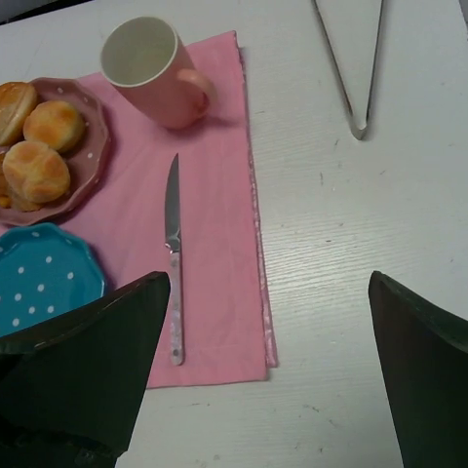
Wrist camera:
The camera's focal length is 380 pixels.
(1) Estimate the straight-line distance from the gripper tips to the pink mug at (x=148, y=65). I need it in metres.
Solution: Something like 0.351 metres.
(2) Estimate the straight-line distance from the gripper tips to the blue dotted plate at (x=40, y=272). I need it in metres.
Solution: Something like 0.392 metres.
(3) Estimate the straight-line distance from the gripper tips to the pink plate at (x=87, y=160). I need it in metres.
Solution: Something like 0.401 metres.
